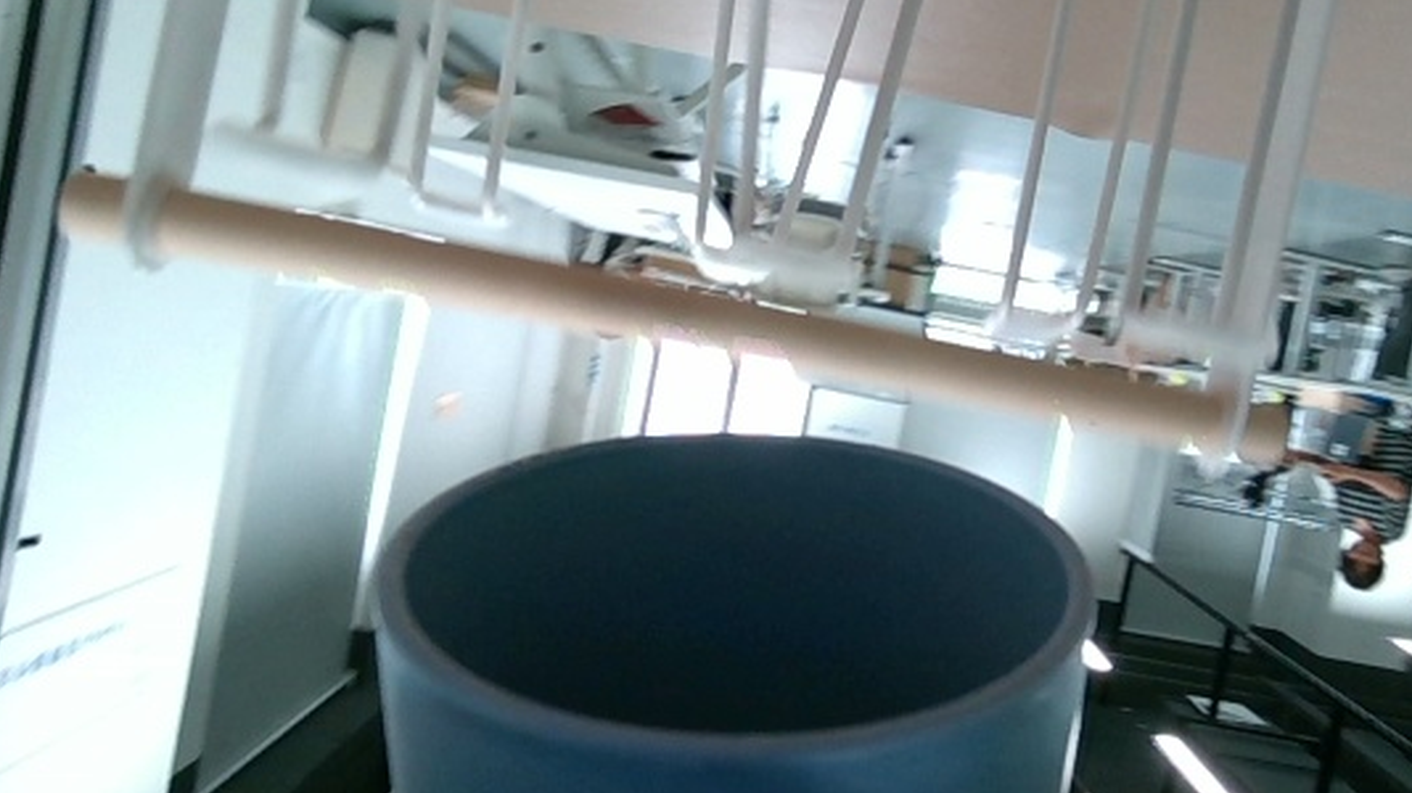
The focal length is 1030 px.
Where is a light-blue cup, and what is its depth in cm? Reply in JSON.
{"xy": [733, 699], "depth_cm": 14.2}
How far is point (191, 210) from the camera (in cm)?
19.0
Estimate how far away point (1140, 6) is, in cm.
45.1
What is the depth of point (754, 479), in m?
0.135
